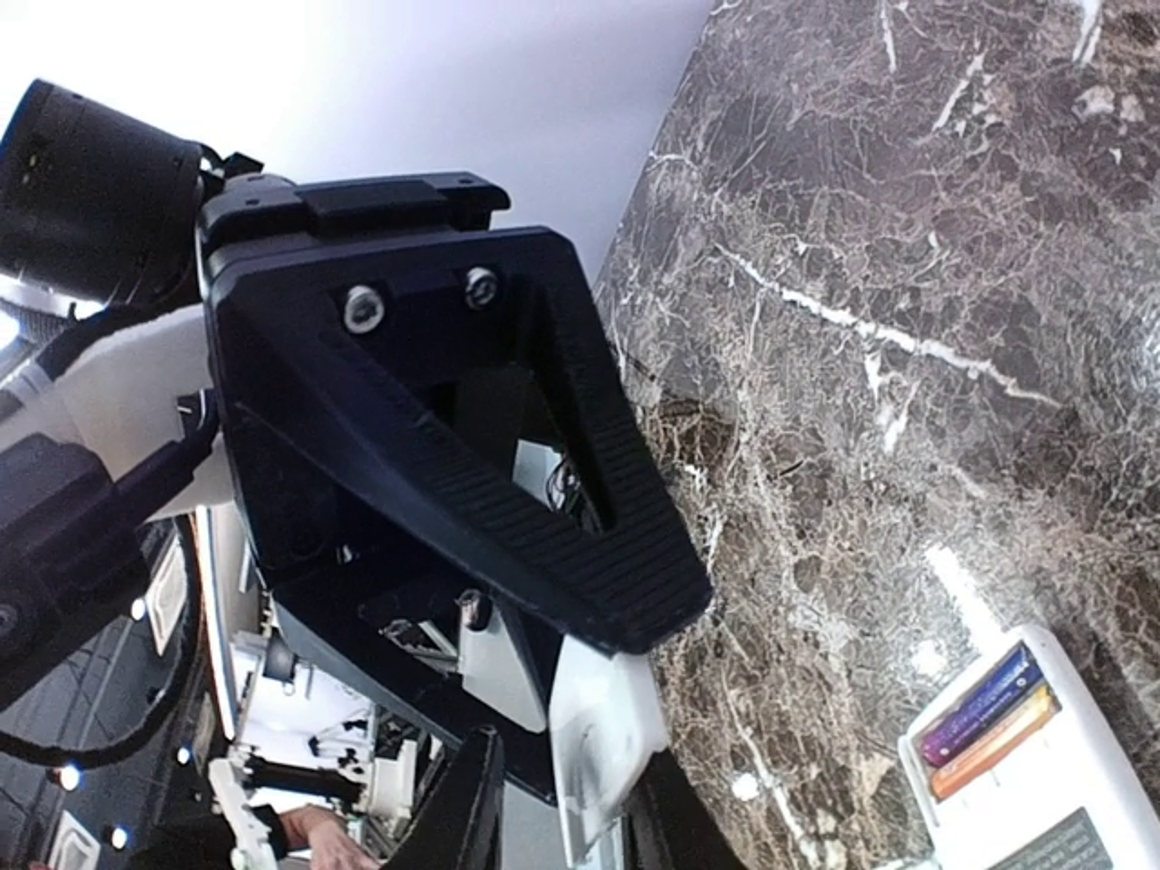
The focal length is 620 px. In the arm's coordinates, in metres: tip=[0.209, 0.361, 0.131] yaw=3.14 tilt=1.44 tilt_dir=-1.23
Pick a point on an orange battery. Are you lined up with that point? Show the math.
Orange battery: at (1034, 715)
Spot straight below the gripper: (565, 751)
Error right in the image ≈ 0.022 m
Error up in the image ≈ -0.001 m
Image right, in the arm's axes = (cos(yaw), sin(yaw)) = (cos(3.14), sin(3.14)) = (-1.000, 0.002)
Image up, in the arm's axes = (-sin(yaw), cos(yaw)) = (-0.002, -1.000)
Move = error right × image right + error up × image up = 0.022 × (-1.000, 0.002) + (-0.001) × (-0.002, -1.000) = (-0.022, 0.001) m
Target = tip + move = (0.209, 0.361) + (-0.022, 0.001) = (0.187, 0.362) m
Length of the move = √((-0.022)² + 0.001²) = 0.022 m
Lined up (within 0.02 m)? 0.022 ≥ 0.02, so no
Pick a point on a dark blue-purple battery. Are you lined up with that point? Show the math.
Dark blue-purple battery: at (1008, 684)
Spot straight below the gripper: (565, 751)
Error right in the image ≈ 0.018 m
Error up in the image ≈ 0.010 m
Image right, in the arm's axes = (cos(yaw), sin(yaw)) = (cos(3.14), sin(3.14)) = (-1.000, 0.002)
Image up, in the arm's axes = (-sin(yaw), cos(yaw)) = (-0.002, -1.000)
Move = error right × image right + error up × image up = 0.018 × (-1.000, 0.002) + 0.010 × (-0.002, -1.000) = (-0.018, -0.010) m
Target = tip + move = (0.209, 0.361) + (-0.018, -0.010) = (0.191, 0.351) m
Length of the move = √((-0.018)² + (-0.010)²) = 0.021 m
Lined up (within 0.02 m)? 0.021 ≥ 0.02, so no
